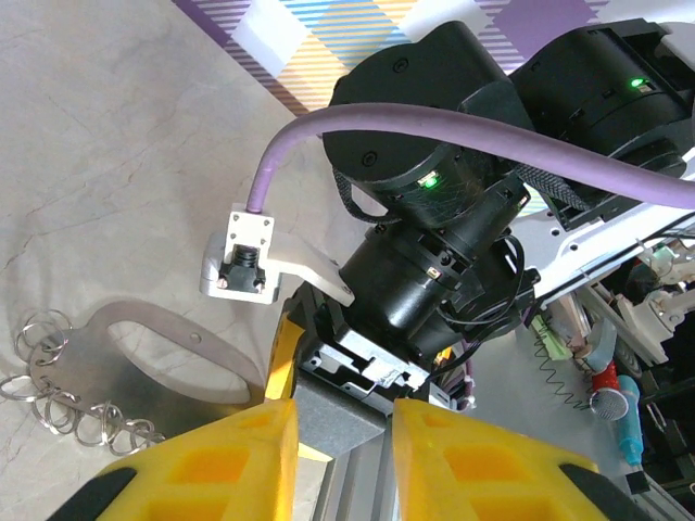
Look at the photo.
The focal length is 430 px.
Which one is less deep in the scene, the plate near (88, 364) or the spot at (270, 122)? That's the plate near (88, 364).
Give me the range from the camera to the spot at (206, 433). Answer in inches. I'd say 2.9in.
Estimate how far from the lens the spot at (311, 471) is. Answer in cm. Depth: 29.5cm.
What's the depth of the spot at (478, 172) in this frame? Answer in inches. Maybe 6.8in.
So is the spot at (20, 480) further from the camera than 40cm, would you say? No.
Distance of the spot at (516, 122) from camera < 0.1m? No.
